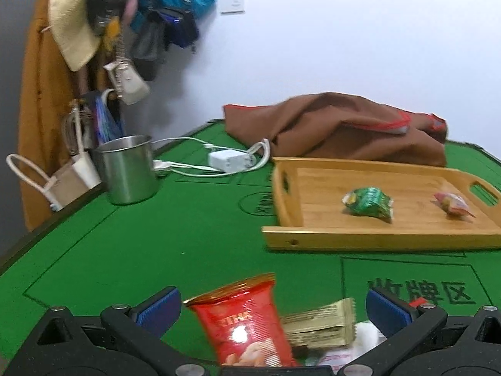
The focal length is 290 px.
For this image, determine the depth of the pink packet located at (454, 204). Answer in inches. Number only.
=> 13.2
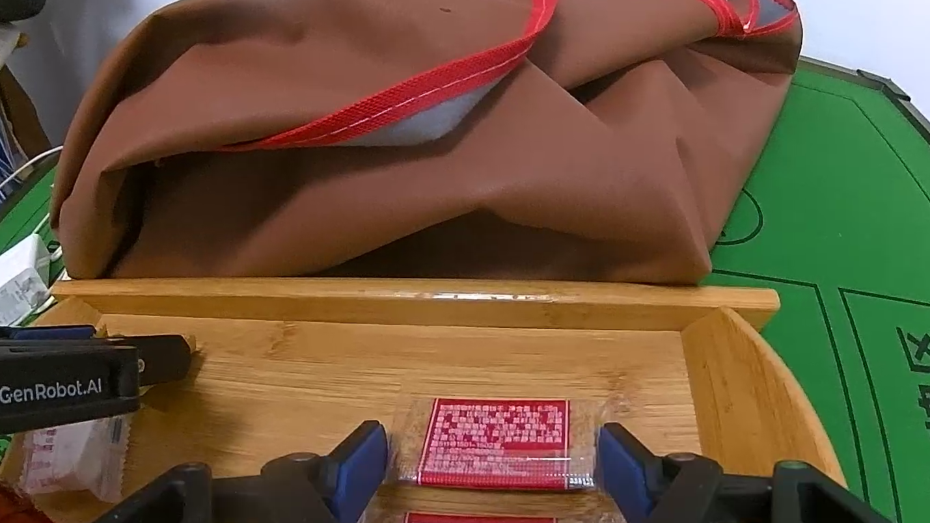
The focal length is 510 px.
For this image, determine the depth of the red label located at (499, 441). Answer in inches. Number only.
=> 6.4
